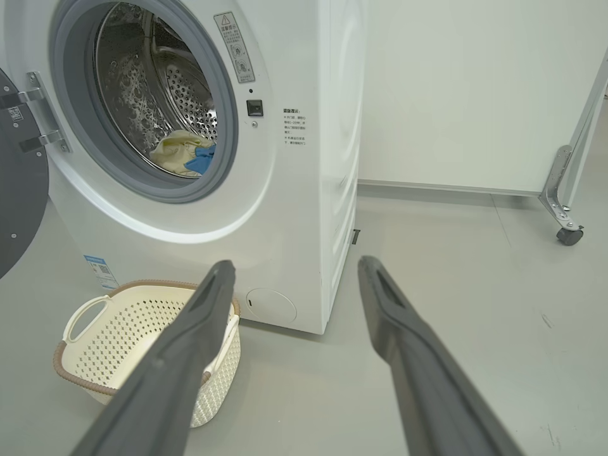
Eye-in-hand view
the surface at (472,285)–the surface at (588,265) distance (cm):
35.3
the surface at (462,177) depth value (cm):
105.9
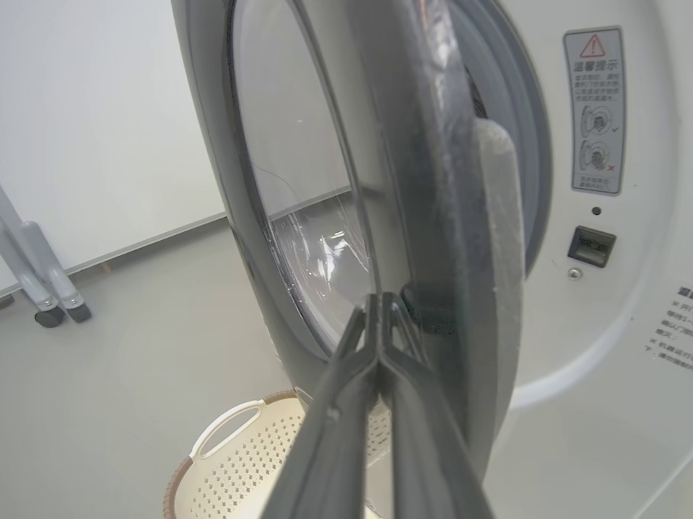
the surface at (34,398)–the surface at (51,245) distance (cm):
49.7
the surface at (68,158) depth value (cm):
100.6
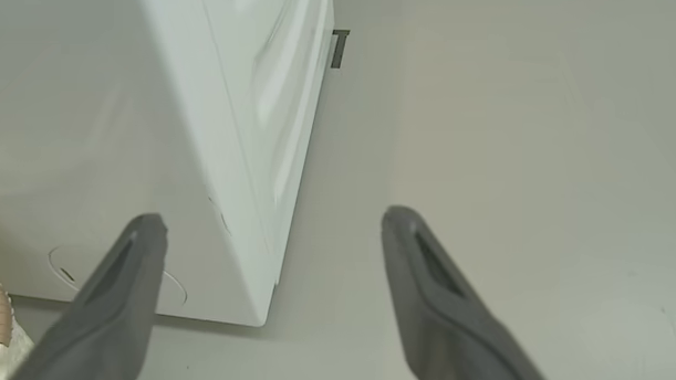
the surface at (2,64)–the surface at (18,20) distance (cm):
3.4
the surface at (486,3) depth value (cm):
76.4
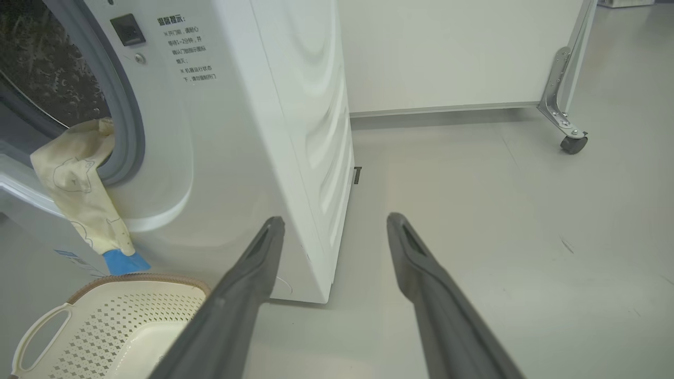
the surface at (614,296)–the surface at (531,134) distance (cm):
54.4
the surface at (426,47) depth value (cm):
75.2
